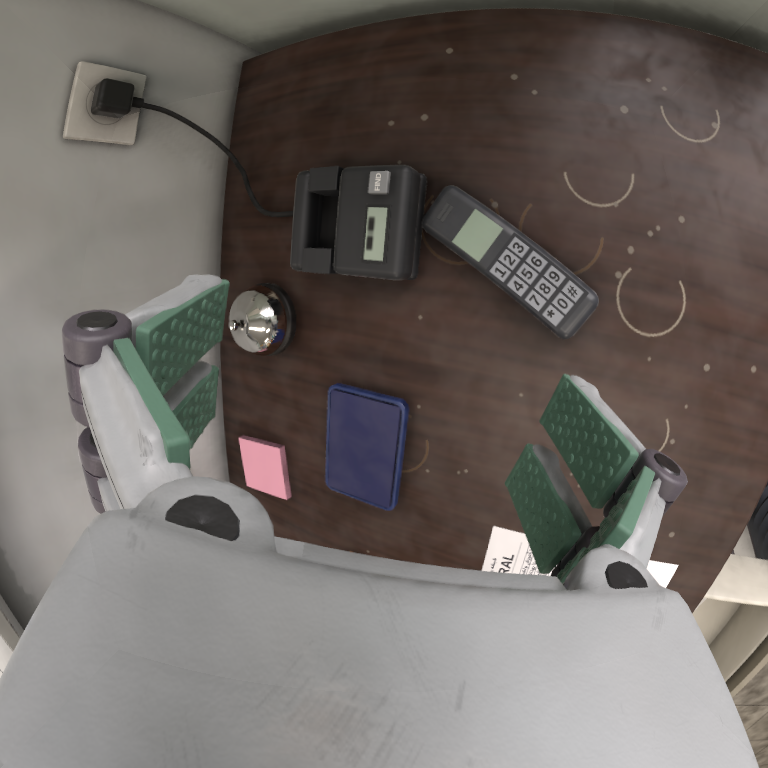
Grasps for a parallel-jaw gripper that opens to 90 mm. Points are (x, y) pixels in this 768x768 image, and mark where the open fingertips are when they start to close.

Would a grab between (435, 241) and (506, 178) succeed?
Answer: No

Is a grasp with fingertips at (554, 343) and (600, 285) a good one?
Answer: No

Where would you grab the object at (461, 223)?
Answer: [[486, 290], [535, 226]]

